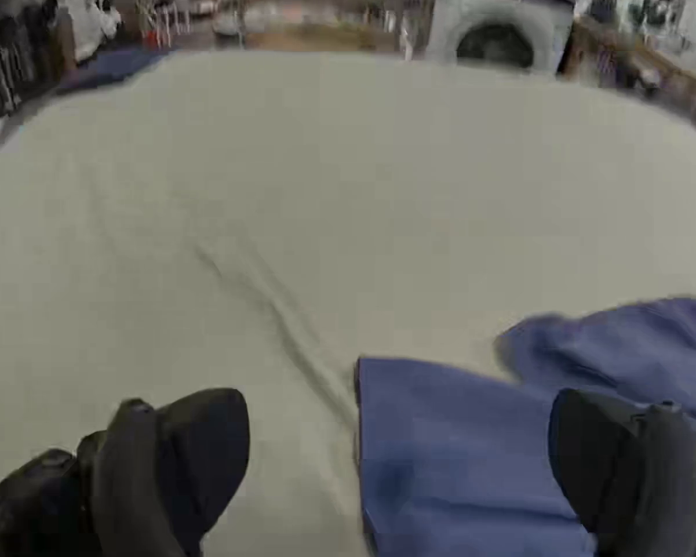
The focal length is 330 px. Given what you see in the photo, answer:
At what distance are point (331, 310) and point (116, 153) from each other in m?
0.42

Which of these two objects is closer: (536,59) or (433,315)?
(433,315)

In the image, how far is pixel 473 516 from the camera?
165 mm

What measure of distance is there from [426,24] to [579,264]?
1.25 metres

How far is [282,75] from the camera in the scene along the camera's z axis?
0.57m

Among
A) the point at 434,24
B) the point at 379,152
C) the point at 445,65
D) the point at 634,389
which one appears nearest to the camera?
the point at 634,389

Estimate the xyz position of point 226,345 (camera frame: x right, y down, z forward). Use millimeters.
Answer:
(-92, 51, 239)

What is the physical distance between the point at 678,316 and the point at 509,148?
1.076ft

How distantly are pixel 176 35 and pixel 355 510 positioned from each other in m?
4.88

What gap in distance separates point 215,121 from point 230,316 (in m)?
0.35

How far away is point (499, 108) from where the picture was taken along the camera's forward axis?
514 millimetres

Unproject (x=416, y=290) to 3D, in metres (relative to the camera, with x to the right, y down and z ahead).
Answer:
(0.056, 0.011, 0.269)

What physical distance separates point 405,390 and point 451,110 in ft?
1.54

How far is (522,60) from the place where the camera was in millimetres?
1072

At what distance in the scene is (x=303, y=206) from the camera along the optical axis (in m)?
0.33

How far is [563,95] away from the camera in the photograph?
60.3 cm

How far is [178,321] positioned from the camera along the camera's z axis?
0.25 m

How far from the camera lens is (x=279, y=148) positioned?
1.304 feet

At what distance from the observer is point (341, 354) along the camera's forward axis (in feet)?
0.78

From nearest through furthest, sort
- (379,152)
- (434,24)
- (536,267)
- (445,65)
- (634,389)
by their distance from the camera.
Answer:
(634,389), (536,267), (379,152), (445,65), (434,24)

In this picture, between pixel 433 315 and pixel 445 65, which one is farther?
pixel 445 65

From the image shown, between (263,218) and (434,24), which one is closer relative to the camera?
(263,218)

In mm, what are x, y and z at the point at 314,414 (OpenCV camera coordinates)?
(-24, 91, 211)
